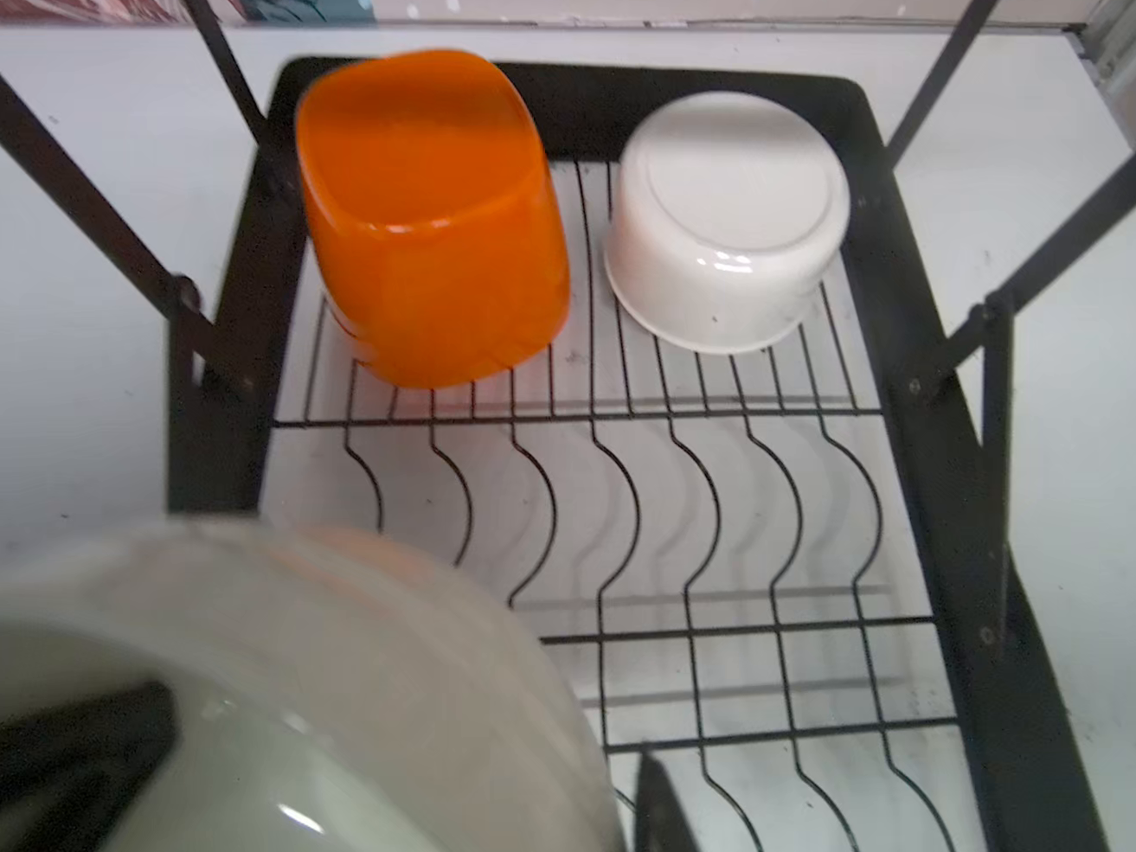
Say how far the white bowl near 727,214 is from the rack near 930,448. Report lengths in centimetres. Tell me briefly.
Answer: Somewhere around 12.3 centimeters.
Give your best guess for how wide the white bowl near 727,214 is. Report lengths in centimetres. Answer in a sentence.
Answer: I'd estimate 9.6 centimeters.
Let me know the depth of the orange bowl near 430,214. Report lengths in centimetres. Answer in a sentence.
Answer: That's 19.9 centimeters.
